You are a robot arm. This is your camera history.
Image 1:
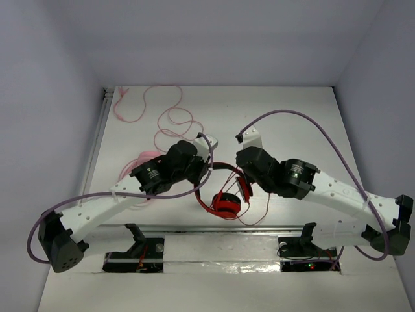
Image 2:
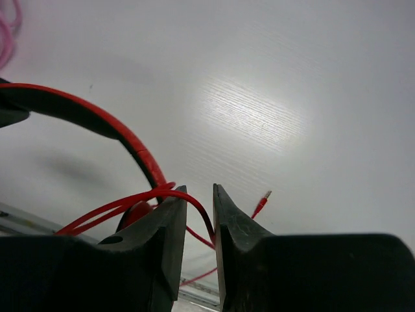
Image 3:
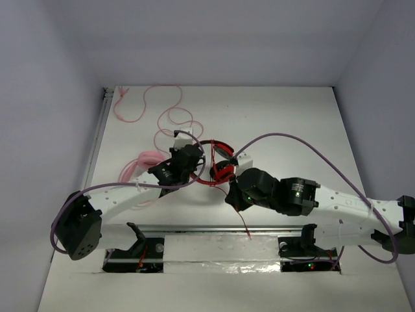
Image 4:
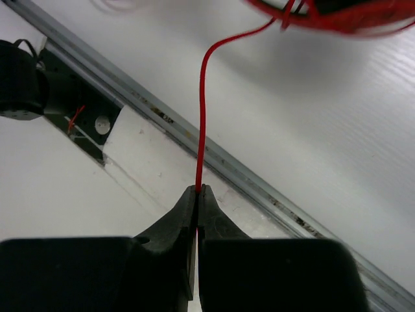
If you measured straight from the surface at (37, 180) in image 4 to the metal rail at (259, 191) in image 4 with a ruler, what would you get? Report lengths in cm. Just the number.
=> 43.2
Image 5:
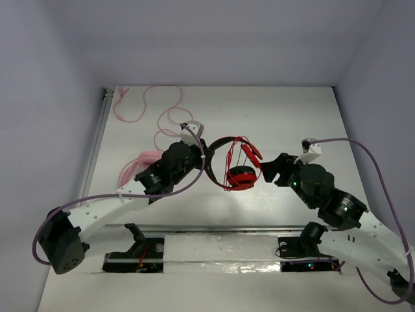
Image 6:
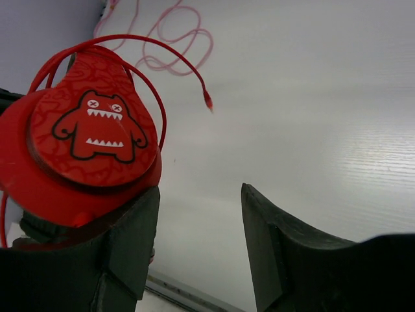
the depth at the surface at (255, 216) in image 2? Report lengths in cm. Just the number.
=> 37.2
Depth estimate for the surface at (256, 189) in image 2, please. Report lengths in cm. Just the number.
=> 37.3
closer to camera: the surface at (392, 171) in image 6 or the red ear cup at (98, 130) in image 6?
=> red ear cup at (98, 130) in image 6
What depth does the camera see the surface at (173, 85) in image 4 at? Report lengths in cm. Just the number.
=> 34.9
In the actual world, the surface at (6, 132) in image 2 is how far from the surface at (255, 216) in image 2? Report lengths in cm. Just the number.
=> 35.8
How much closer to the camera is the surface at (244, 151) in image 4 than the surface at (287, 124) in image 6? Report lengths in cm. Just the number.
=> 5.9
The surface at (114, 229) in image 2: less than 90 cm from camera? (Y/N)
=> Y
